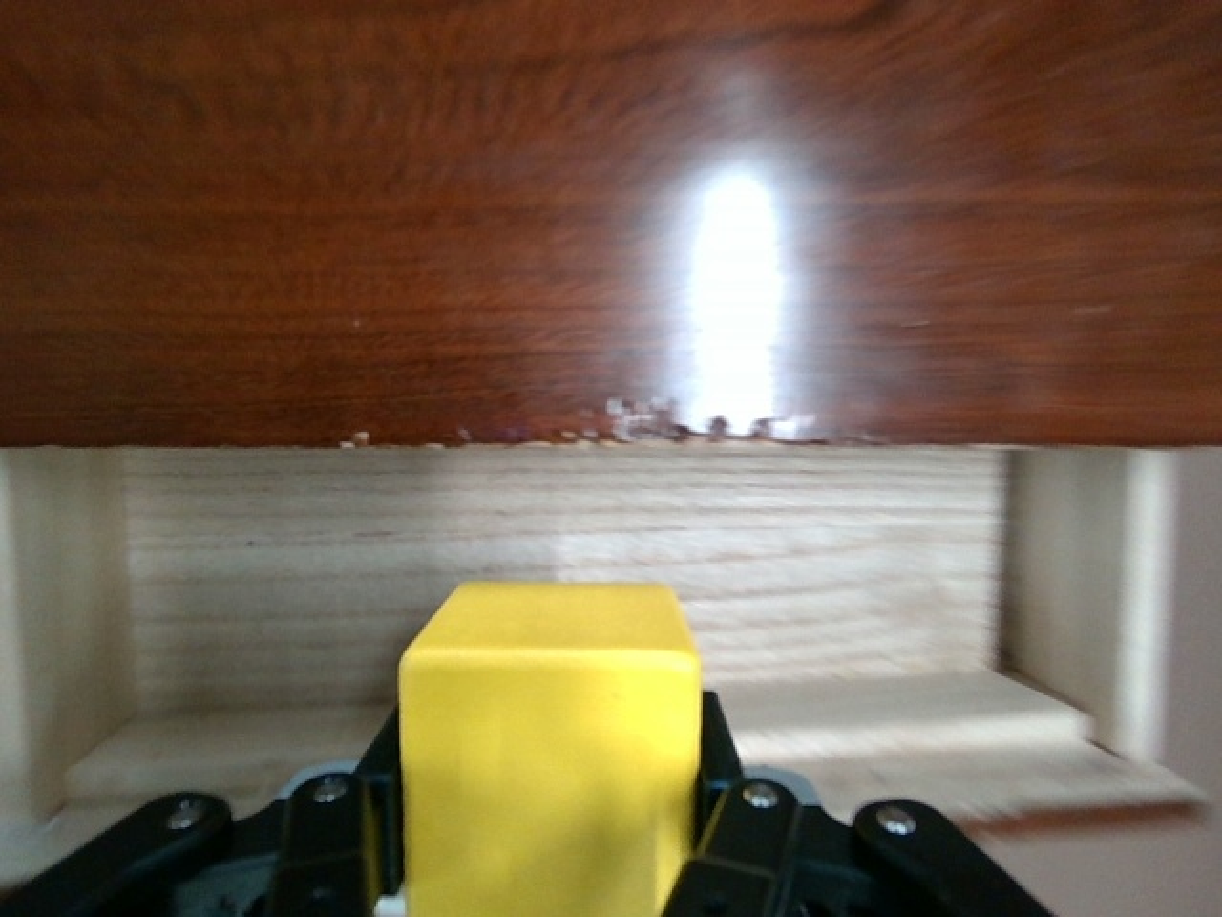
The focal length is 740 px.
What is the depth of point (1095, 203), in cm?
16.8
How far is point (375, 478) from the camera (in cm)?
23.9
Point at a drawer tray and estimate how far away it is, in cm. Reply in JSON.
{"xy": [573, 554], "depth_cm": 24.7}
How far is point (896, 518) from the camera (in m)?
0.259
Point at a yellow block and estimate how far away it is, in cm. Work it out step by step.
Position in the image: (550, 738)
Endpoints: (400, 749), (699, 749)
Size in pixels = 699 - 400 = 299 px
Physical size ≈ 5.0 cm
Depth = focal length * physical size / size in pixels = 740 * 5.0 / 299 = 12.4 cm
